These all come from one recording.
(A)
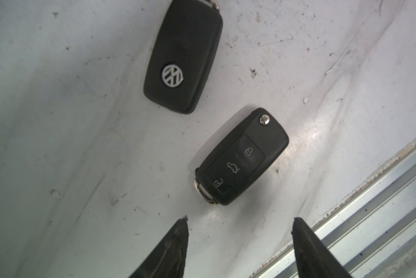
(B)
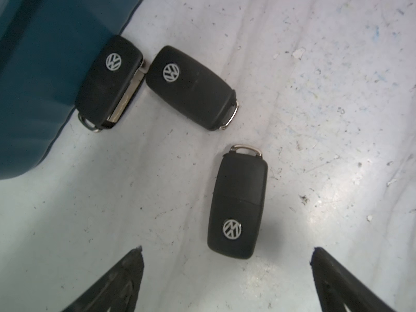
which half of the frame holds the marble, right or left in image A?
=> right
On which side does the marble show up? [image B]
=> right
